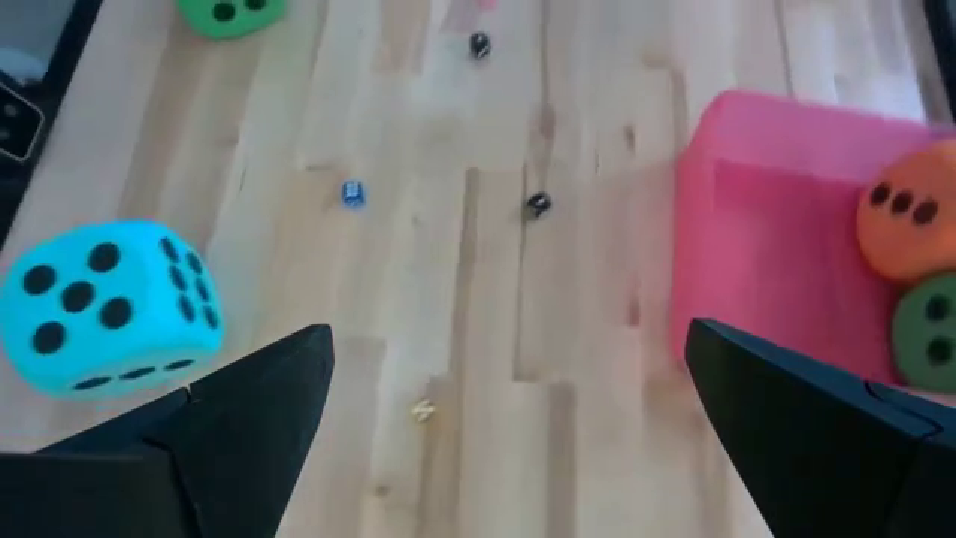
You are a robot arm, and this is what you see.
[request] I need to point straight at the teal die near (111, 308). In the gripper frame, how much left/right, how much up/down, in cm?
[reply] 20.2 centimetres left, 5.4 centimetres down
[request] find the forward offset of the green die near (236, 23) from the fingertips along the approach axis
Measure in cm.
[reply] 33.7 centimetres
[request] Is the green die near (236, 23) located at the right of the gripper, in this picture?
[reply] no
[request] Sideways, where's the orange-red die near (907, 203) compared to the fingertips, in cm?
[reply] 27.9 centimetres right
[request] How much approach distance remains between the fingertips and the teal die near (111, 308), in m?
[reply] 0.134 metres
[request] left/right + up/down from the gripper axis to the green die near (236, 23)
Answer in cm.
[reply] 20.4 centimetres left, 10.1 centimetres up
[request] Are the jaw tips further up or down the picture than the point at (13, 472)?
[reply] up
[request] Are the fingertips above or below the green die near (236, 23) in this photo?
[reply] below
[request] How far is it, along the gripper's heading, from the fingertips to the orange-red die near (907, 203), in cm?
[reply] 22.6 centimetres
